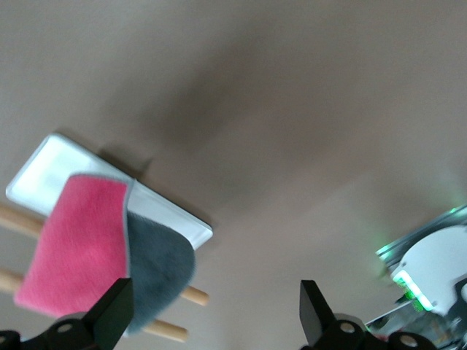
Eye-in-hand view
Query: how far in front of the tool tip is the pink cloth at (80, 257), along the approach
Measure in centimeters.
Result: 8.6 cm
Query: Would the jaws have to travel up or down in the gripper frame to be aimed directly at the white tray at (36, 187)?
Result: Up
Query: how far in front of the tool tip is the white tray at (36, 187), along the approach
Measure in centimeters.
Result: 18.2 cm
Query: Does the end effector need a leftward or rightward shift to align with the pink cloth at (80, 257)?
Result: Left
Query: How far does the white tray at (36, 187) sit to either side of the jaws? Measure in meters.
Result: Left: 0.233 m
